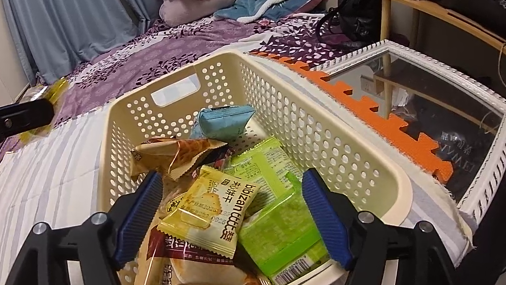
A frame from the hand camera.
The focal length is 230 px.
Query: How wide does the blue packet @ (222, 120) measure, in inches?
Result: About 1.5 in.
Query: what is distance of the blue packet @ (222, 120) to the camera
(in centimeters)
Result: About 25.6 cm.
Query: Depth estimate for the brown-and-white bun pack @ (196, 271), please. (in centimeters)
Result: About 12.0 cm.
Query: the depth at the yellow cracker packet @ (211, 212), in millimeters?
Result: About 147 mm.
